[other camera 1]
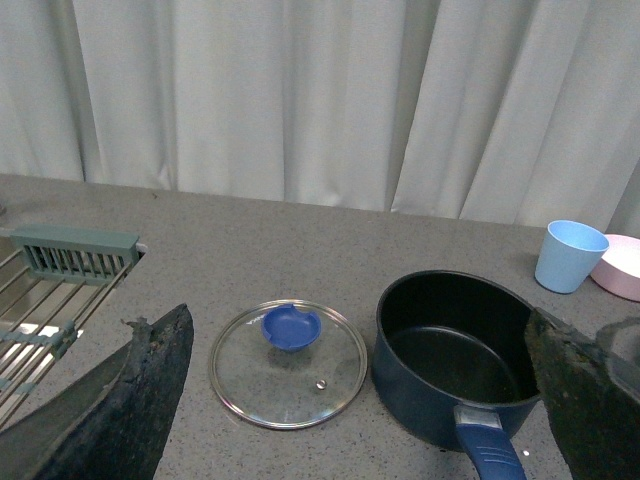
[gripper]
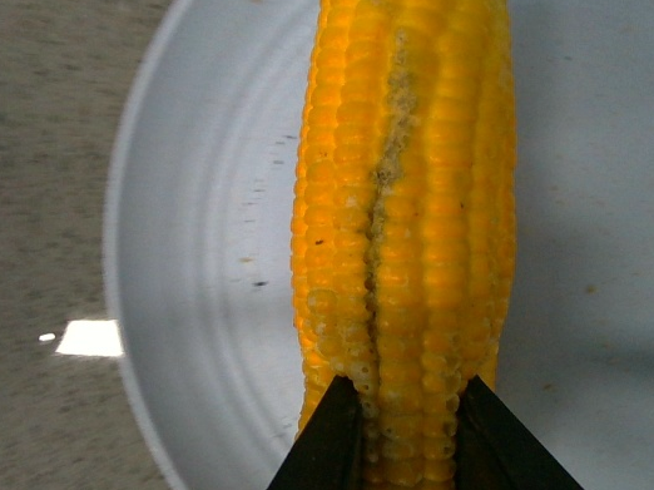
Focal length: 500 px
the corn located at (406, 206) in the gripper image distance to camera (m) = 0.085
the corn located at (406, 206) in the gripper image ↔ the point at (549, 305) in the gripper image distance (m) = 0.071
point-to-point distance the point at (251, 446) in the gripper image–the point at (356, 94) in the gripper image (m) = 0.118
